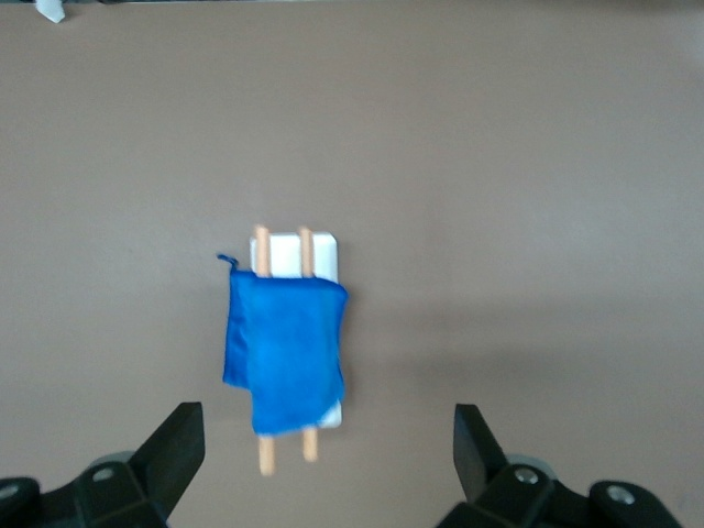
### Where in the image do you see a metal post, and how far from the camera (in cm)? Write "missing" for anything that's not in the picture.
missing

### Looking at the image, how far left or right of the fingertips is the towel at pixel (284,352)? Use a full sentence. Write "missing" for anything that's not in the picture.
Taken left-right from the claw, the towel at pixel (284,352) is located 6.1 cm left.

